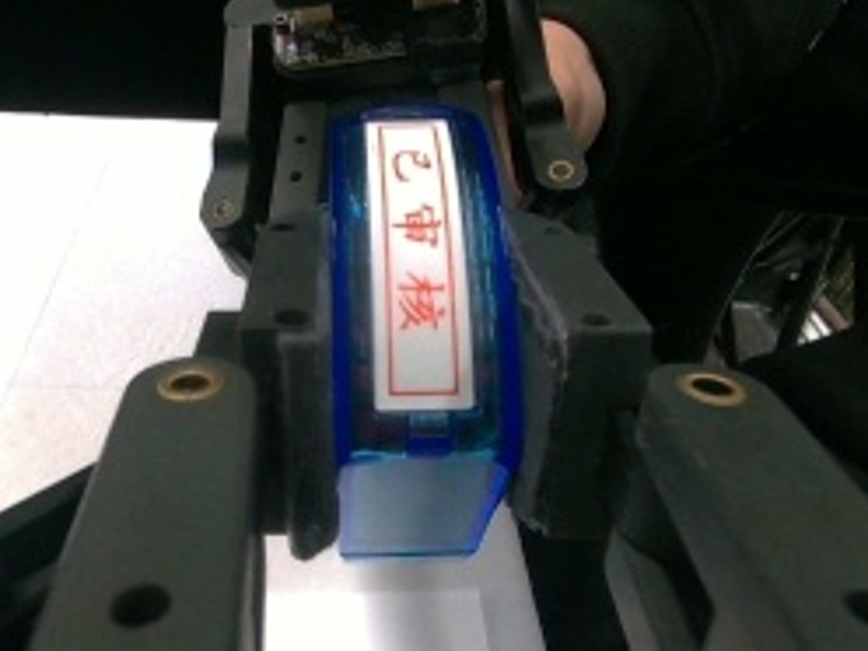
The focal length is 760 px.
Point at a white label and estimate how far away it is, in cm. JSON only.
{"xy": [414, 222], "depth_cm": 10.3}
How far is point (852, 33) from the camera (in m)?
0.320
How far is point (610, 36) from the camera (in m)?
0.250
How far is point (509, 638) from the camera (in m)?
0.246
